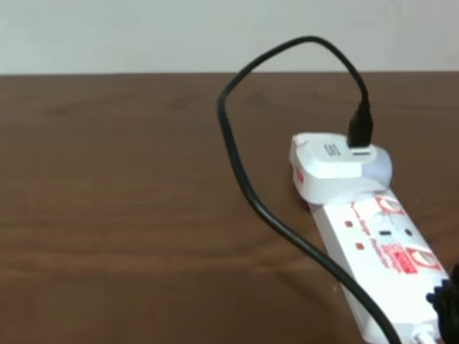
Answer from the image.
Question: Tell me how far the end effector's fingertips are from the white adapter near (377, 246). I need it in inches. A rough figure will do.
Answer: I estimate 9 in.

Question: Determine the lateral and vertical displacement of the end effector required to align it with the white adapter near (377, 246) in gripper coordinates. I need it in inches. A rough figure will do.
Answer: It's 5 in right and 5 in down in the gripper's frame.

